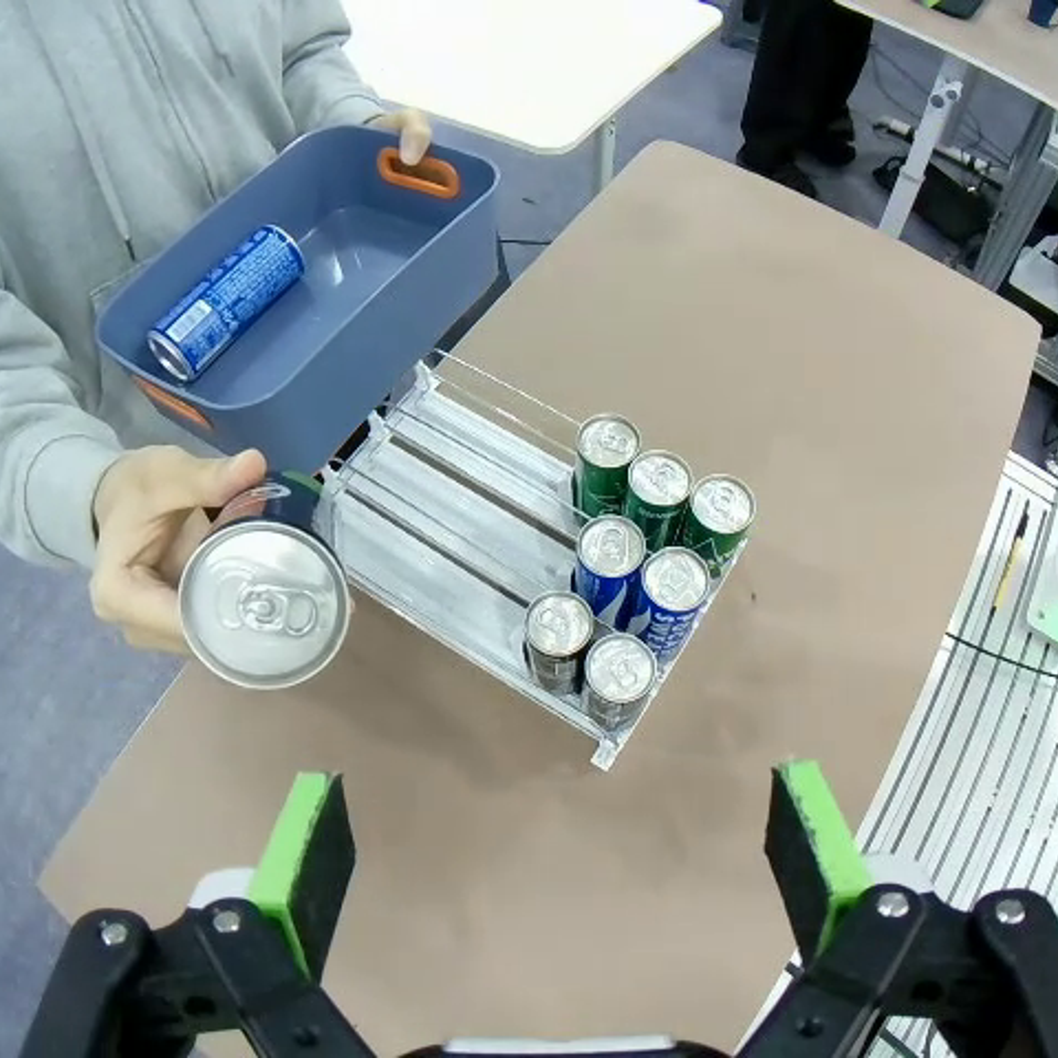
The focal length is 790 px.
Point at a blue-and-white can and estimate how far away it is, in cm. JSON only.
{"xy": [673, 596], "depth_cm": 57.3}
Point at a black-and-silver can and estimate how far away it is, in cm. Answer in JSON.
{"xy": [560, 627], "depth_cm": 58.2}
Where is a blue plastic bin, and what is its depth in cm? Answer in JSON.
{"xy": [393, 241], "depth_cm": 63.3}
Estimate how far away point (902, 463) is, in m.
0.796
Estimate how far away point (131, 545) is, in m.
0.364
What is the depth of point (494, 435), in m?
0.793
